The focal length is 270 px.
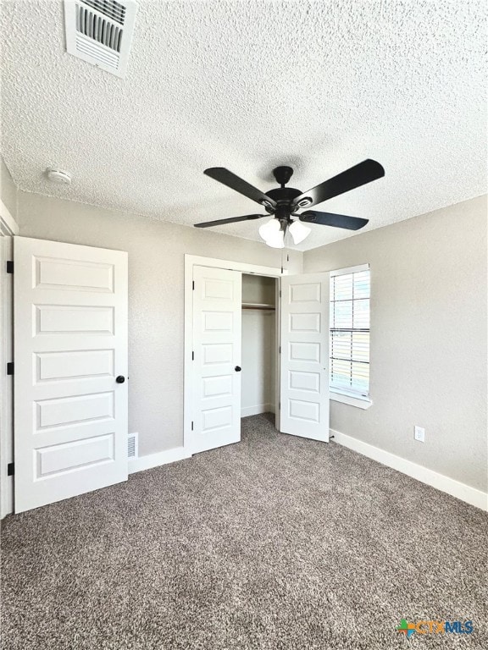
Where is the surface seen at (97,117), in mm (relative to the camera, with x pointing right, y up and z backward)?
(-797, 1128, -1484)

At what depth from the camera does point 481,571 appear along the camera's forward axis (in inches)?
65.1

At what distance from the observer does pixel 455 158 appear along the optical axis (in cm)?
182

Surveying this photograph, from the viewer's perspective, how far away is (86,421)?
2.45 m

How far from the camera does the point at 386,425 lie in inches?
117

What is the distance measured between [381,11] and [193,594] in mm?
2741

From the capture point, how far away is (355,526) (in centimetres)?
201

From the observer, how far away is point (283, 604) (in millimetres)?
1443

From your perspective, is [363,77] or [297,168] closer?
[363,77]

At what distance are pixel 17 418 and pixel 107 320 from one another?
3.32 feet

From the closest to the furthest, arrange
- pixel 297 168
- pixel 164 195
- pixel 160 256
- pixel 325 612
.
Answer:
1. pixel 325 612
2. pixel 297 168
3. pixel 164 195
4. pixel 160 256

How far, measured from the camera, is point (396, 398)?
114 inches

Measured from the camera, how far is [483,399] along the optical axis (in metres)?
2.27

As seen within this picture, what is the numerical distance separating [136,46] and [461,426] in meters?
3.33

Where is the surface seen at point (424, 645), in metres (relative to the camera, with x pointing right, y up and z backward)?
(0.85, -1.50, -1.28)

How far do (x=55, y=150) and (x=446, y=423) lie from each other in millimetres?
3742

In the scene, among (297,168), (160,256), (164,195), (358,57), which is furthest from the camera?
(160,256)

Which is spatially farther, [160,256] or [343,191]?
[160,256]

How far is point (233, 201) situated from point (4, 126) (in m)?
1.56

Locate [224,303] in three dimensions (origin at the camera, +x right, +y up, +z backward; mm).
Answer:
(-233, 264, -3340)

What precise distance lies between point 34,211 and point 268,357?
361cm

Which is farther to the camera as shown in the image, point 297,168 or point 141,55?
point 297,168

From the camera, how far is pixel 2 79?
1.24 m
